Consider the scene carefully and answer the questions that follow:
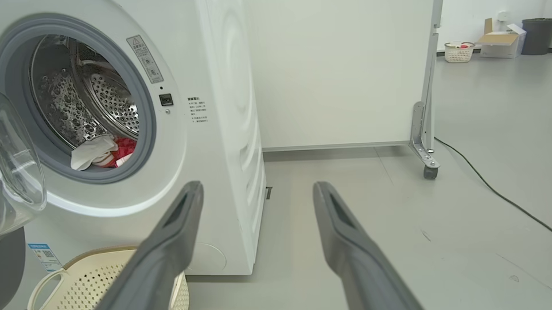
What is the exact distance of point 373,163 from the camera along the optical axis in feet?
3.673

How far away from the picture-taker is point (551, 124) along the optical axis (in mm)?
1293

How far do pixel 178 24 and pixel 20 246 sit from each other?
425 mm

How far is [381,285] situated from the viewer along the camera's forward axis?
6.6cm

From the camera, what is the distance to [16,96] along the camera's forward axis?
47.8 centimetres

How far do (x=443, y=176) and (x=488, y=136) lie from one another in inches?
16.43

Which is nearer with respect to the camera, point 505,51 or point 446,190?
point 446,190

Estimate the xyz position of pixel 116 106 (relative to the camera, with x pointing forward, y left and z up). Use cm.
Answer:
(67.1, 39.5, 12.1)

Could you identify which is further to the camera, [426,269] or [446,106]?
[446,106]

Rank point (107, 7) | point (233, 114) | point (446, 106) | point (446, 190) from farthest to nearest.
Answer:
point (446, 106) → point (446, 190) → point (233, 114) → point (107, 7)

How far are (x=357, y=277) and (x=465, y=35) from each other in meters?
3.168

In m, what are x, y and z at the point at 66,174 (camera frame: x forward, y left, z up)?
(0.532, 0.426, -0.039)

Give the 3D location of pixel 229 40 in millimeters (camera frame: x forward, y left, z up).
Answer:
(535, 89, 216)

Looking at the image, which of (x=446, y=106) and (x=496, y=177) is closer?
(x=496, y=177)

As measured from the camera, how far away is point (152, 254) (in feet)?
0.220

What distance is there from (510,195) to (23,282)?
1.404m

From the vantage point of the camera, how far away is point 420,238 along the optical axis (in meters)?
0.756

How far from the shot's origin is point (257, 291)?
62.5 cm

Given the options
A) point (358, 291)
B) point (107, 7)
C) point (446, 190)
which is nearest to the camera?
point (358, 291)

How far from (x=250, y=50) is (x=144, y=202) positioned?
0.620 metres

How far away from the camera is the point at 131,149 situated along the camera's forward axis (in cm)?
56.9

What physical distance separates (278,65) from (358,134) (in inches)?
15.49

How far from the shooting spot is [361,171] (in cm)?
107.1
